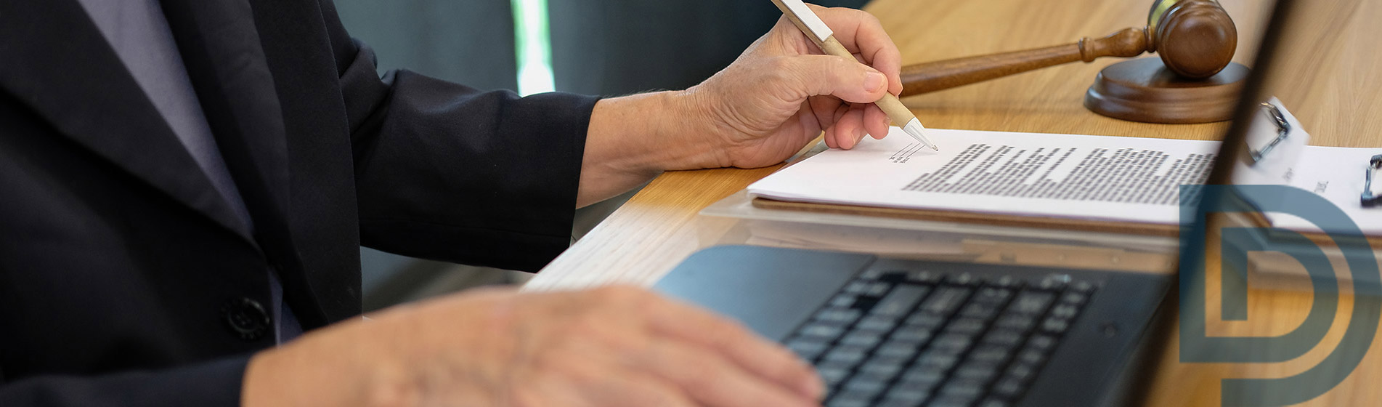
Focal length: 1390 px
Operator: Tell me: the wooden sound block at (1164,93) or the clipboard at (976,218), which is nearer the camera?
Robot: The clipboard, I think.
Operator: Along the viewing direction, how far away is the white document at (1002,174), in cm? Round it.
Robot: I'd say 73 cm.
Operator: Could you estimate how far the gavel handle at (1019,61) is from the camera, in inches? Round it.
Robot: The camera is 37 in from the gavel handle at (1019,61).
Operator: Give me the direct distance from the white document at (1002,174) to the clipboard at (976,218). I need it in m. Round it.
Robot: Somewhere around 0.07 m.
